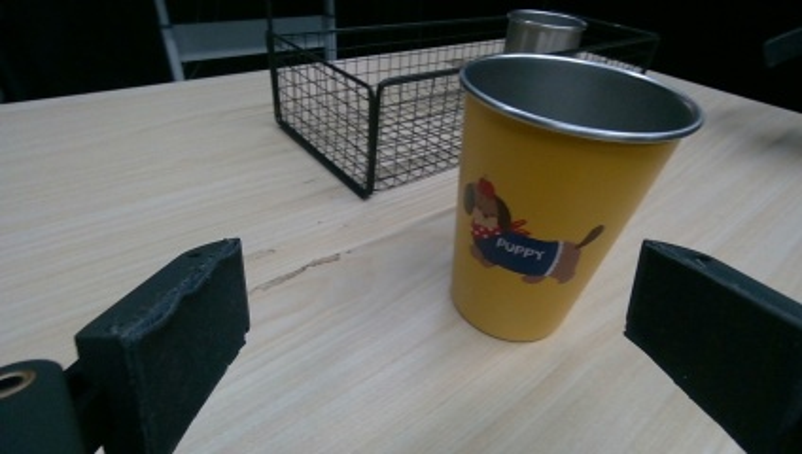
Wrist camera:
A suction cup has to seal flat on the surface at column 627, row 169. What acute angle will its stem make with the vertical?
approximately 82°

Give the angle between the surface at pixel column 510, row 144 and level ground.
approximately 82°

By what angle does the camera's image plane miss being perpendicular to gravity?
approximately 53°

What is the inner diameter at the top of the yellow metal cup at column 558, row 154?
approximately 8cm

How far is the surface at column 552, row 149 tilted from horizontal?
approximately 82°

